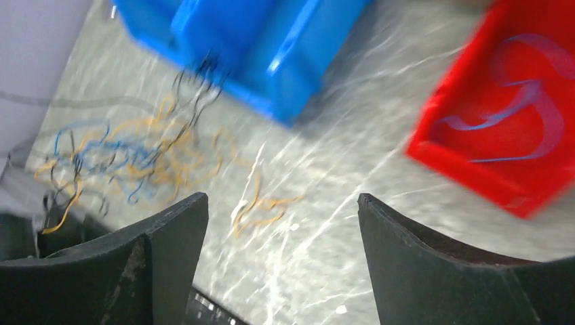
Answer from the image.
Now determine: point x=539, y=59 or point x=233, y=281, which is farther from the camera?
Answer: point x=233, y=281
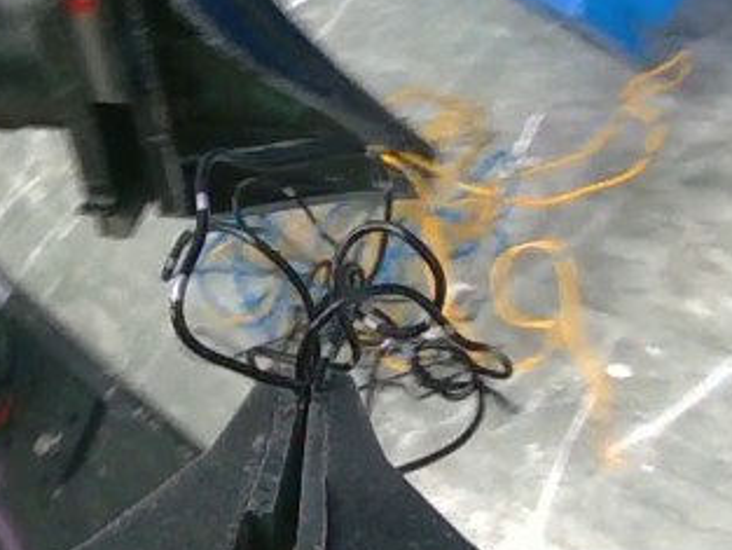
Now determine: point x=595, y=181 or point x=382, y=511, which is farther from the camera?
Answer: point x=595, y=181
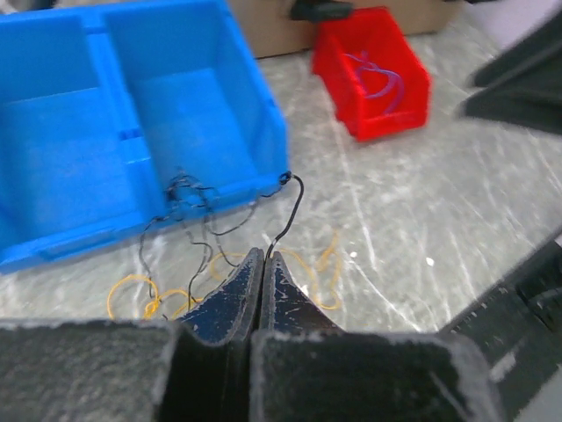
Now determine: point x=132, y=250 or point x=442, y=50, which is farther from the camera?
Answer: point x=442, y=50
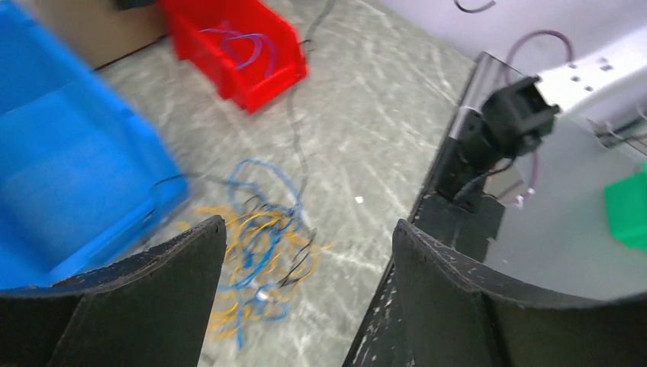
Now determine: point x=33, y=66 or point x=528, y=258, which is farther from the camera?
Answer: point x=528, y=258
